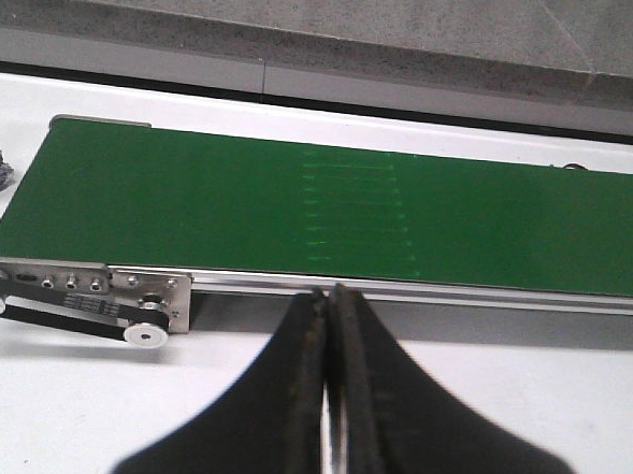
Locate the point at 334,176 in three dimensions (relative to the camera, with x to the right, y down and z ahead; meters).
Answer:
(0.015, -0.050, 0.436)

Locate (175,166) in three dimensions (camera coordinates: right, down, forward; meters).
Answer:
(-0.111, -0.056, 0.415)

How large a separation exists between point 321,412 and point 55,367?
0.334m

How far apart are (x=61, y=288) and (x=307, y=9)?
41.1 cm

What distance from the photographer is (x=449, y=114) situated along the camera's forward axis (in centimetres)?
64.1

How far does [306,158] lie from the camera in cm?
44.7

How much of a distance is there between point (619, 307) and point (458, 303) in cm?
12.2

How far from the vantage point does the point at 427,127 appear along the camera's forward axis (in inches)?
24.93

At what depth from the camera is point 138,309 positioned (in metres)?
0.349

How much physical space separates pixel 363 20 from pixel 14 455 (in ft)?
1.690

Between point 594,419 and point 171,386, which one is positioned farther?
point 594,419

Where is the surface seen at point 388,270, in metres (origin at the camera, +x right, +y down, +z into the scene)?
(0.051, 0.023, 0.374)

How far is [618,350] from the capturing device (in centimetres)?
44.2

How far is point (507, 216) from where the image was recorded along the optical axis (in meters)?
0.432

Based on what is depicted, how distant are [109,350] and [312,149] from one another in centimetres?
22.3

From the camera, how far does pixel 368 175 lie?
443 mm

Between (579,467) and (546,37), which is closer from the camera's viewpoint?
(579,467)

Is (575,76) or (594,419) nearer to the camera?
(594,419)

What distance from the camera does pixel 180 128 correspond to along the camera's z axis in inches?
21.93

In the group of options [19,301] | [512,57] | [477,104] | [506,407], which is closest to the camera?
[19,301]

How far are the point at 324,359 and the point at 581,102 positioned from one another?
634 mm

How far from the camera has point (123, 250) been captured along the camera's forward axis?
0.351m

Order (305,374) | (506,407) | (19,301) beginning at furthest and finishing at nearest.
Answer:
(506,407)
(19,301)
(305,374)
